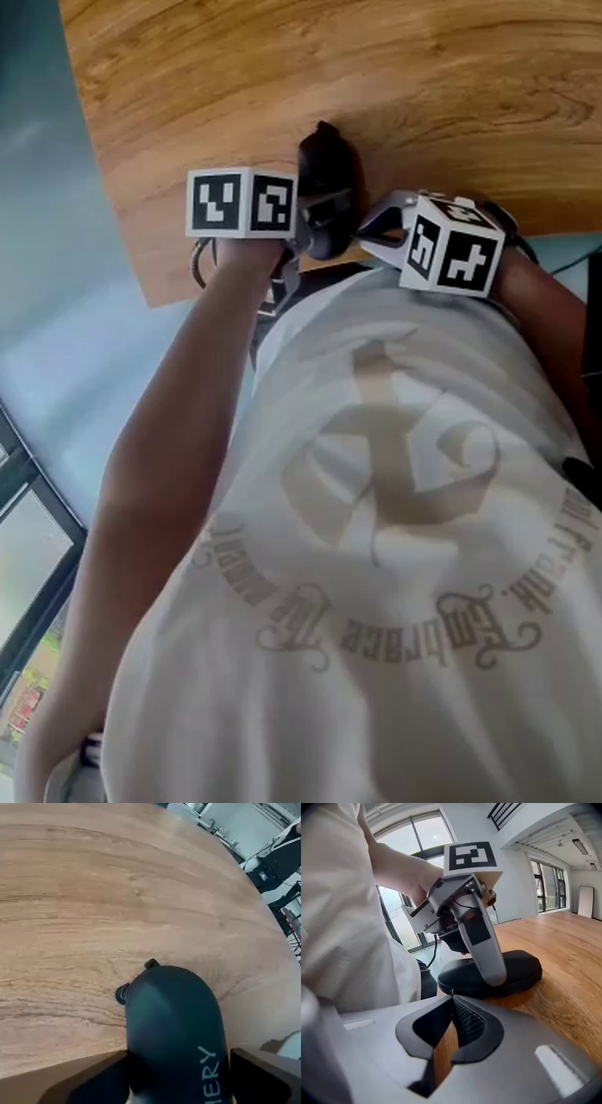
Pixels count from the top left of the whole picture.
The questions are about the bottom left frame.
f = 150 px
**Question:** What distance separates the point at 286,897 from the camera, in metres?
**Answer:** It's roughly 1.865 m from the lens.

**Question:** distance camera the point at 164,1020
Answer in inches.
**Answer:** 3.7 in, roughly.

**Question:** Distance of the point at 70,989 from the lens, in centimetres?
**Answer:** Depth: 11.7 cm.

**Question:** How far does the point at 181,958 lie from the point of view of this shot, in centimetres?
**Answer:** 18.1 cm.

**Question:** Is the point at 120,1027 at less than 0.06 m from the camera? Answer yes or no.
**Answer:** no

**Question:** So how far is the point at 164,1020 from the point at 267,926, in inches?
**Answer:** Roughly 19.5 in in a straight line.

